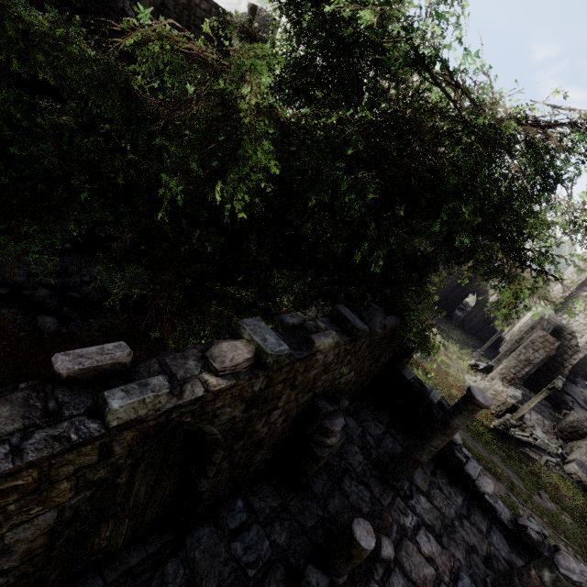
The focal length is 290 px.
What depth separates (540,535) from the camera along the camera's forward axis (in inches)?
355

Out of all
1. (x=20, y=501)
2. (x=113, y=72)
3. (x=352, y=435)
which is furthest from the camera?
(x=352, y=435)

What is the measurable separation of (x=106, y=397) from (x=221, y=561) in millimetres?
5432

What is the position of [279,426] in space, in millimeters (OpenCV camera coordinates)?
(-290, 2708, 5996)

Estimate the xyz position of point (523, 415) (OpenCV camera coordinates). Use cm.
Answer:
(1440, 761, 1839)

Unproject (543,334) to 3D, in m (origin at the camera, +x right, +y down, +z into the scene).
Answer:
(17.74, 2.90, 20.83)

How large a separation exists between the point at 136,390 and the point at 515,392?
22.6m

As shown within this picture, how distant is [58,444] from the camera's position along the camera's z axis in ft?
7.48

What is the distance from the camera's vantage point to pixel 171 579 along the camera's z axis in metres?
5.21

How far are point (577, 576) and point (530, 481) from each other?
1090 centimetres

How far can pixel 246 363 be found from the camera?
3.75m

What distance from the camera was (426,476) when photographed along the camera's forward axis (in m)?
9.82

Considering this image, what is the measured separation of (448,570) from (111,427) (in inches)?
377

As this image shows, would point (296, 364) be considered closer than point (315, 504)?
Yes

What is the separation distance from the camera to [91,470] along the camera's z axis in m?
2.71

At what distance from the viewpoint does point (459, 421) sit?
7.58m

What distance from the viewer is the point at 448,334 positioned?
30.7m

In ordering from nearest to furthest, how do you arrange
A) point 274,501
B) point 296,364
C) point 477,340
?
1. point 296,364
2. point 274,501
3. point 477,340

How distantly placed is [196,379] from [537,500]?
19.0 m

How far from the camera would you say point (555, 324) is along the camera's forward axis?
24.0 m

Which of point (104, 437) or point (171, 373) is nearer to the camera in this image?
point (104, 437)

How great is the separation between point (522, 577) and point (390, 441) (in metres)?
4.22

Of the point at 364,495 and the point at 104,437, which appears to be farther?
the point at 364,495
